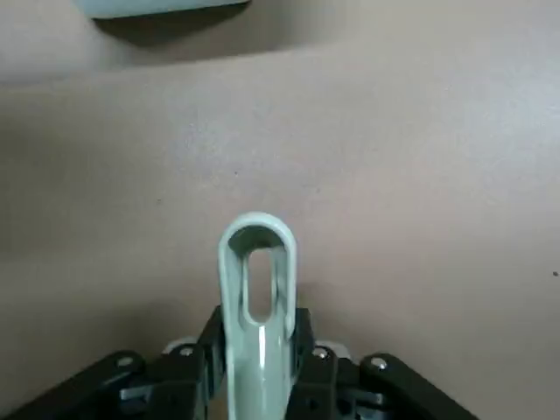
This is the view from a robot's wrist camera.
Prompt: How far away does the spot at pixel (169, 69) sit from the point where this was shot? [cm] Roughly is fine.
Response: It's roughly 25 cm from the lens.

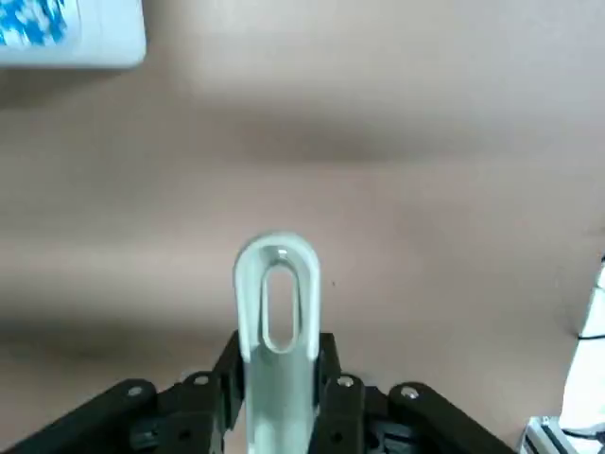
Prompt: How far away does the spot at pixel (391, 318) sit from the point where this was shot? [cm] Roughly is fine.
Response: It's roughly 43 cm from the lens.

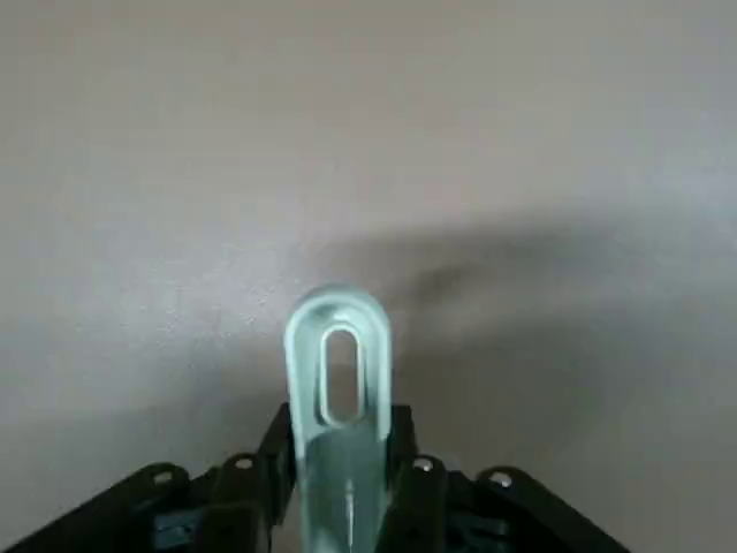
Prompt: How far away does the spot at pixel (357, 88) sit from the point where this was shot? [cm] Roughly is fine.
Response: It's roughly 22 cm from the lens.

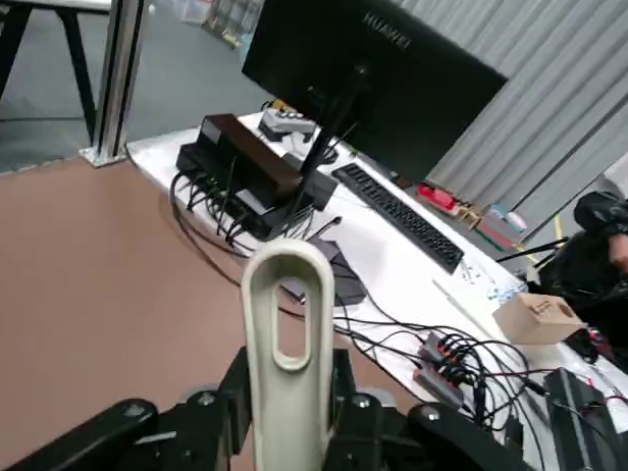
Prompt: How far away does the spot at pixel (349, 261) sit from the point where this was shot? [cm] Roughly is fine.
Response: It's roughly 89 cm from the lens.

